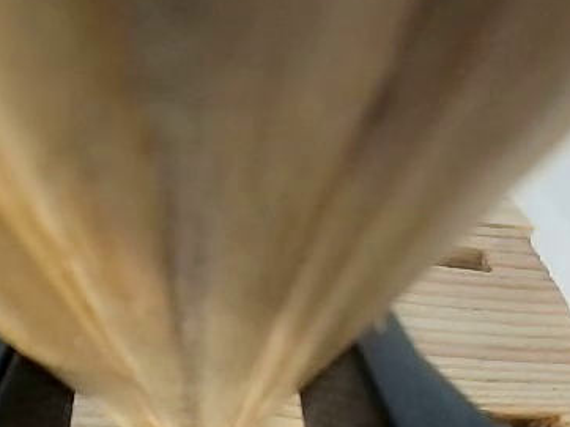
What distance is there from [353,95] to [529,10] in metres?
0.016

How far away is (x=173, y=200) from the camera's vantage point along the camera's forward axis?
0.051 meters

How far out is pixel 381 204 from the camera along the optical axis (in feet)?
0.188

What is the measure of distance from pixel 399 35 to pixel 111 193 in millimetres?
31

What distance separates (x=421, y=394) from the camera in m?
0.063

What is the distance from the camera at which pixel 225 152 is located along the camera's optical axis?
0.048 meters

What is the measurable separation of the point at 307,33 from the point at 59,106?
0.077ft

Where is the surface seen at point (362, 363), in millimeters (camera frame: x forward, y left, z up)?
(65, -10, -20)

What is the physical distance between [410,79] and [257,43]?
0.049ft

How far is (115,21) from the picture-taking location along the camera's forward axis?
0.040 meters

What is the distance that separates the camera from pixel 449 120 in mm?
52

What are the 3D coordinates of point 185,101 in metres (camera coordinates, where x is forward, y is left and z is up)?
(0.044, 0.009, 0.010)

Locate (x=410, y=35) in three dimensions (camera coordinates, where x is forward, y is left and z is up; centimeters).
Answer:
(4.5, -1.0, 1.5)

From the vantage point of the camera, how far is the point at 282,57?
44 mm

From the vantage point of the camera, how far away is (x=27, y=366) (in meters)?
0.061

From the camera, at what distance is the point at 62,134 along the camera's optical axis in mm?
45
